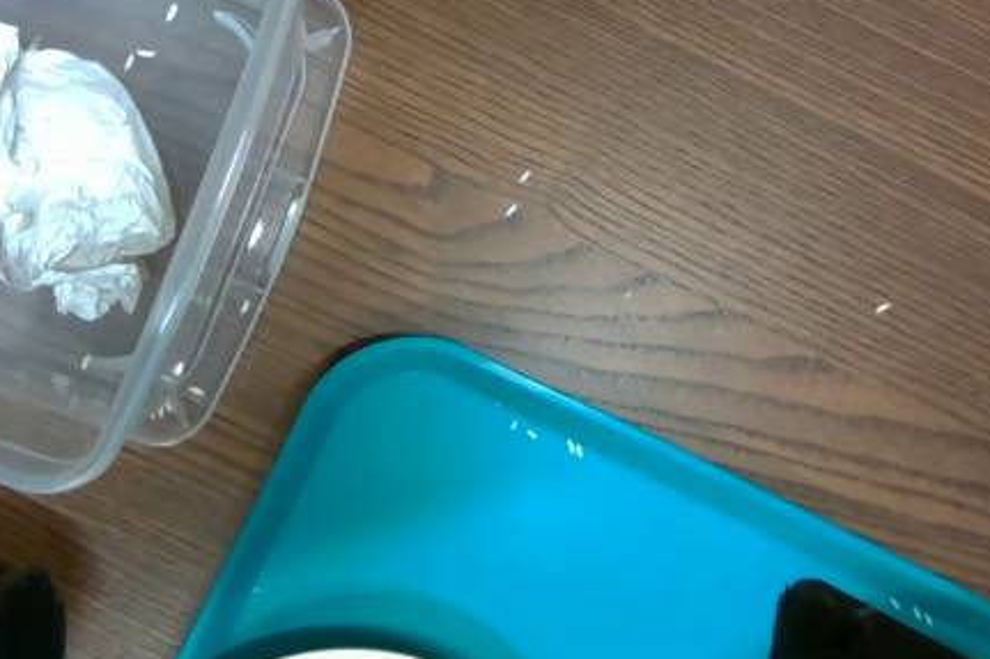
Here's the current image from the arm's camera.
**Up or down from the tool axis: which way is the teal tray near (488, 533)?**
Move the gripper down.

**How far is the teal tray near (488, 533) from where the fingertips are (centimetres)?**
21.7 cm in a straight line.

